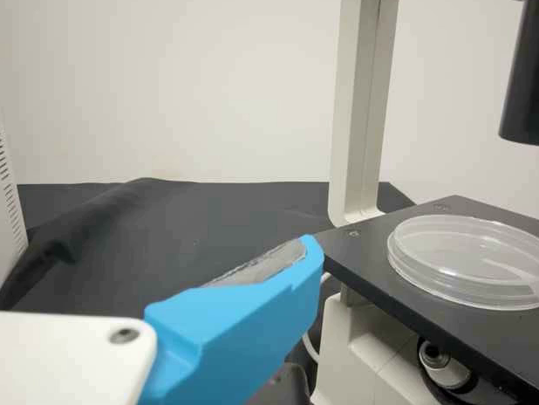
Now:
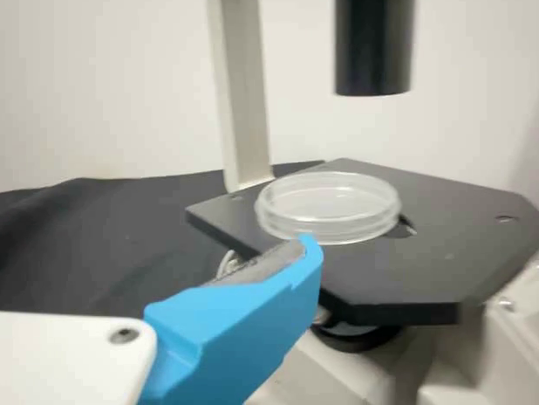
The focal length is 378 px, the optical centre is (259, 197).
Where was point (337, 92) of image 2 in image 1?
[500, 136]
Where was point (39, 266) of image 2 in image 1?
[112, 264]
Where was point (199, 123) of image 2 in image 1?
[268, 135]
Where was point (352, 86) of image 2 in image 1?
[528, 135]
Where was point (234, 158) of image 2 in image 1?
[343, 186]
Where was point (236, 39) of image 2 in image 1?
[365, 64]
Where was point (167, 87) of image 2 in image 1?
[243, 97]
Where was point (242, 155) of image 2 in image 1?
[353, 185]
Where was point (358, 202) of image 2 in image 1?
[507, 260]
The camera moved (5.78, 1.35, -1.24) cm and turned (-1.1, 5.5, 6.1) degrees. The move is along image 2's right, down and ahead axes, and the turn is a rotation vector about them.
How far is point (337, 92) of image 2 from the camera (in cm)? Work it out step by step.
Same point in image 1: (500, 136)
Lens distortion: small
With the camera's turn undone = (500, 136) rotated by (1.1, -5.5, -6.1) degrees = (445, 110)
Parallax in x = 445 - 337 = 108 px
Pixels from centre = 445 - 259 = 186 px
Depth = (focal length · move right - pixels from centre · move ahead) / parallax = (378 · 5.78 - 186 · (-1.24)) / 108 = (2184.84 - (-230.64)) / 108 = 2415.48 / 108 = 22.4 cm
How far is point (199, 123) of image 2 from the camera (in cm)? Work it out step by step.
Same point in image 1: (268, 135)
Lens distortion: small
With the camera's turn undone = (268, 135) rotated by (1.1, -5.5, -6.1) degrees = (225, 129)
Parallax in x = 225 - 199 = 26 px
Pixels from centre = 225 - 259 = -34 px
Depth = (focal length · move right - pixels from centre · move ahead) / parallax = (378 · 5.78 - (-34) · (-1.24)) / 26 = (2184.84 - 42.16) / 26 = 2142.68 / 26 = 82.4 cm
